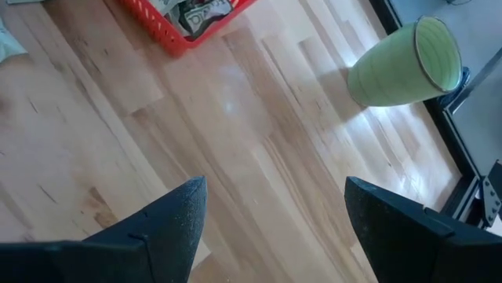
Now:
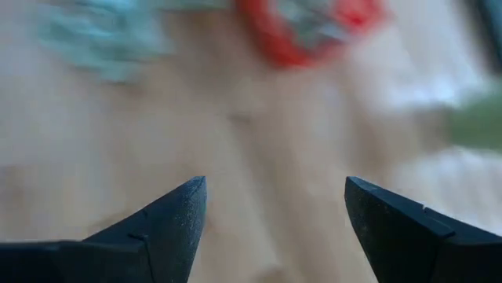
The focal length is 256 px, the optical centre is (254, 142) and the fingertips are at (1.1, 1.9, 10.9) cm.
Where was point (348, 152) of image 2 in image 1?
[263, 128]
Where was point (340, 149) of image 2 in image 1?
[254, 127]
